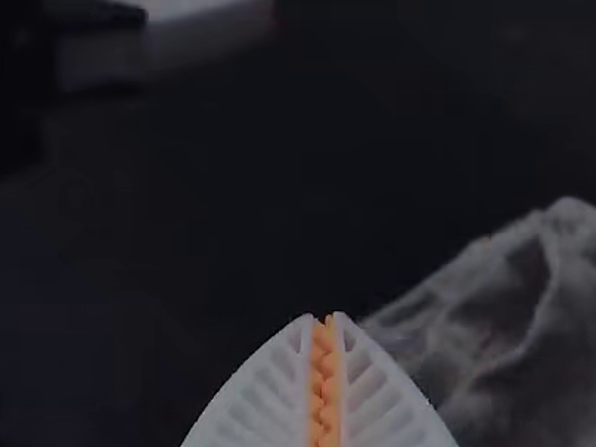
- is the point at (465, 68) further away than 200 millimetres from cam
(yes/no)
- Yes.
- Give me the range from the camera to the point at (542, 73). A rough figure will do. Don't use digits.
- Two hundred eighty-five millimetres.
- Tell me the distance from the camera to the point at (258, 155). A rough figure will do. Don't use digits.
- Three hundred eighteen millimetres.
